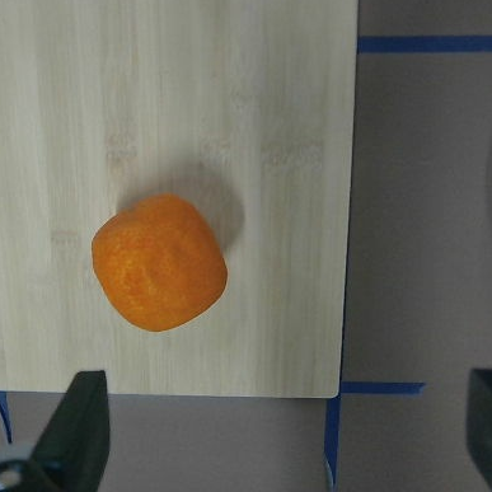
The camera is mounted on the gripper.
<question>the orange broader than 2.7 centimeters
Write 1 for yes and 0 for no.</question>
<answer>1</answer>
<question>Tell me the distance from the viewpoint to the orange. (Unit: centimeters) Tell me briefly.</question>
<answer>From the lens, the orange is about 28 centimeters away.</answer>
